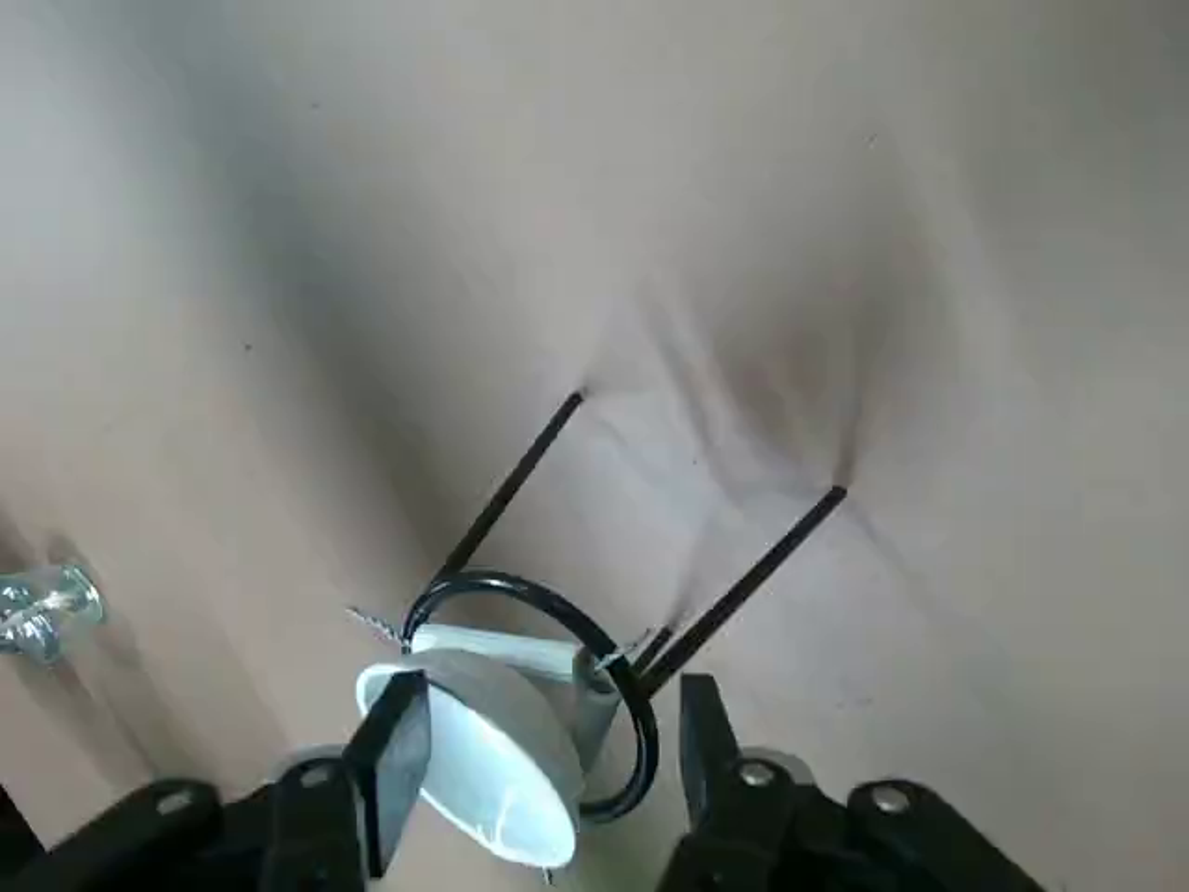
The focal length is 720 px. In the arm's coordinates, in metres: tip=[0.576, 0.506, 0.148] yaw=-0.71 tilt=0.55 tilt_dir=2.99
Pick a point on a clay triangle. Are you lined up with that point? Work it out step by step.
Clay triangle: at (491, 647)
Spot straight below the gripper: (750, 459)
Offset right in the picture ~ -0.031 m
Offset up in the picture ~ -0.010 m
Picture right, in the arm's axes = (cos(yaw), sin(yaw)) = (cos(-0.71), sin(-0.71)) = (0.758, -0.652)
Picture up, in the arm's axes = (-sin(yaw), cos(yaw)) = (0.652, 0.758)
Move = offset right * picture right + offset up * picture up = -0.031 * (0.758, -0.652) + (-0.010) * (0.652, 0.758) = (-0.030, 0.013) m
New position = tip + move = (0.576, 0.506) + (-0.030, 0.013) = (0.546, 0.519) m
Length of the move = sqrt((-0.030)**2 + 0.013**2) = 0.033 m
Lined up (within 0.02 m)? 0.033 >= 0.02, so no
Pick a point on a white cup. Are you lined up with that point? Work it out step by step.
White cup: at (487, 759)
Spot straight below the gripper: (750, 459)
Offset right in the picture ~ -0.014 m
Offset up in the picture ~ -0.015 m
Picture right, in the arm's axes = (cos(yaw), sin(yaw)) = (cos(-0.71), sin(-0.71)) = (0.758, -0.652)
Picture up, in the arm's axes = (-sin(yaw), cos(yaw)) = (0.652, 0.758)
Move = offset right * picture right + offset up * picture up = -0.014 * (0.758, -0.652) + (-0.015) * (0.652, 0.758) = (-0.020, -0.002) m
New position = tip + move = (0.576, 0.506) + (-0.020, -0.002) = (0.556, 0.504) m
Length of the move = sqrt((-0.020)**2 + (-0.002)**2) = 0.02010 m
Lined up (within 0.02 m)? 0.02010 >= 0.02, so no
